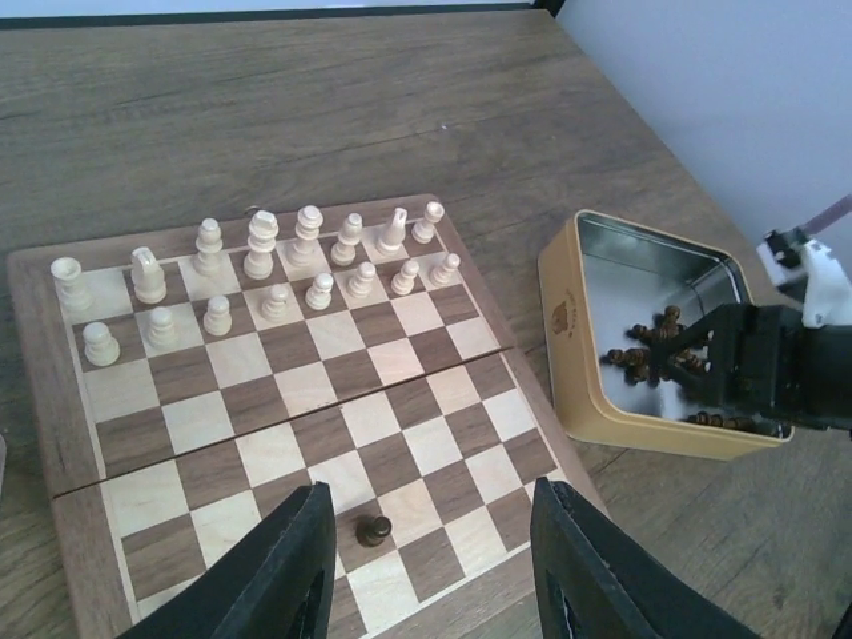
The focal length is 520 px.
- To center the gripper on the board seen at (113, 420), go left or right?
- Hmm, left.
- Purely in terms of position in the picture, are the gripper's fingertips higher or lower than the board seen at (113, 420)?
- In the picture, the gripper's fingertips appear lower than the board seen at (113, 420).
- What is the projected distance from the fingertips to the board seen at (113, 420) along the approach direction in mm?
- The board seen at (113, 420) is 149 mm ahead.
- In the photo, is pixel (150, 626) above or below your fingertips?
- Pixel (150, 626) appears below the fingertips in the photo.
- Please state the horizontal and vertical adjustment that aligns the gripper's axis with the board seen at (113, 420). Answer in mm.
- Shift 164 mm to the left and 85 mm down.
